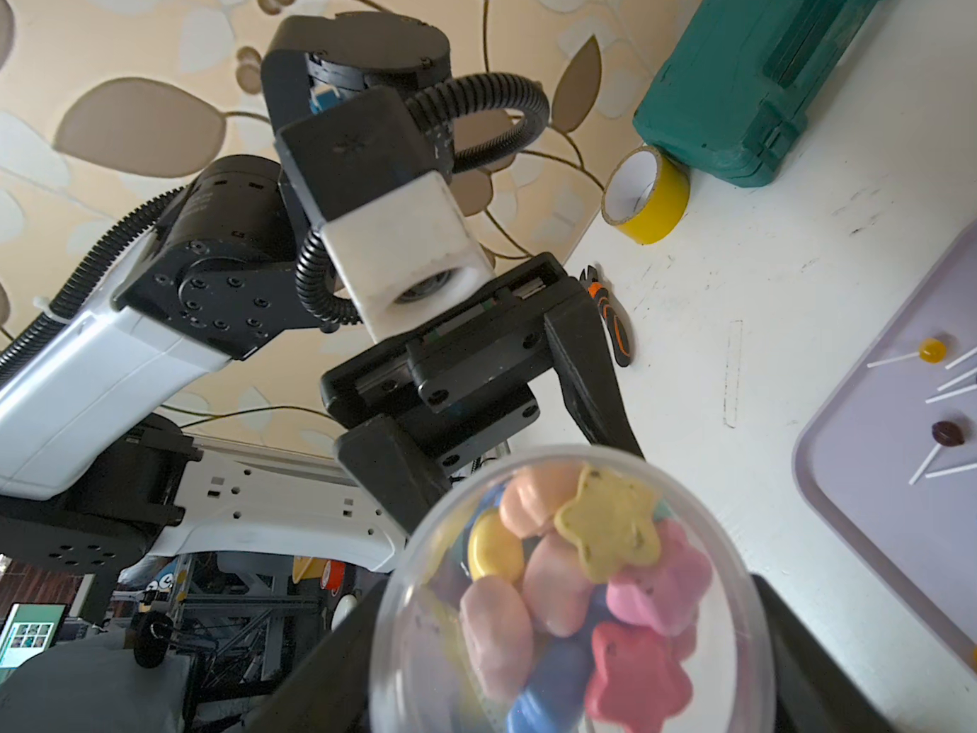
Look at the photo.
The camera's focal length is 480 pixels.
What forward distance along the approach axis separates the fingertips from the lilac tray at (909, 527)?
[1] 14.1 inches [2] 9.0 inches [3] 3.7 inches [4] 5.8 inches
4
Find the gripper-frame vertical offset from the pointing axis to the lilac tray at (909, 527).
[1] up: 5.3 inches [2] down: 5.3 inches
2
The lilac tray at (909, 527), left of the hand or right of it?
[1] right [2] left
1
